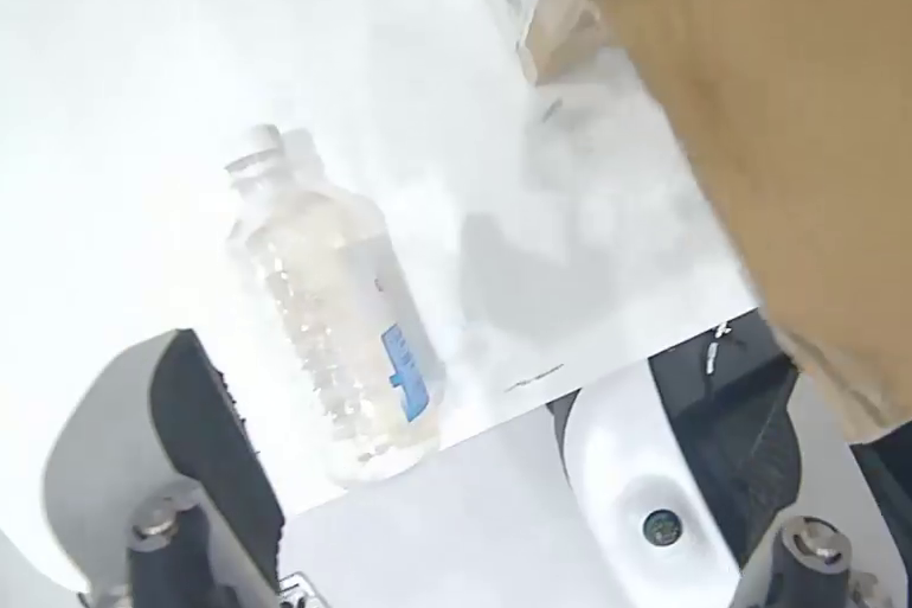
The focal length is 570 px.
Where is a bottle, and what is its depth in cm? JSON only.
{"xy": [313, 242], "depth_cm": 29.2}
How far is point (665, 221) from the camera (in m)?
0.313
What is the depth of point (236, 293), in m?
0.317
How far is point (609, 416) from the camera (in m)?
0.710
